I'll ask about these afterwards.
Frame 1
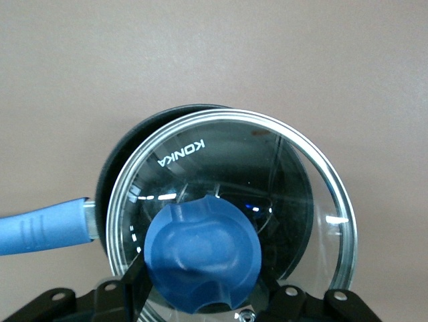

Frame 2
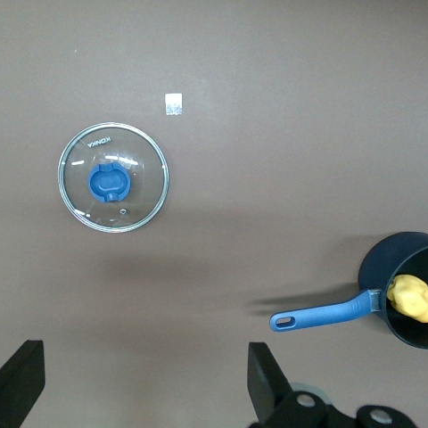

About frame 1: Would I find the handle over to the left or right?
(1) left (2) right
(1)

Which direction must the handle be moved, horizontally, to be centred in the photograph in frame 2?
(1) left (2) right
(1)

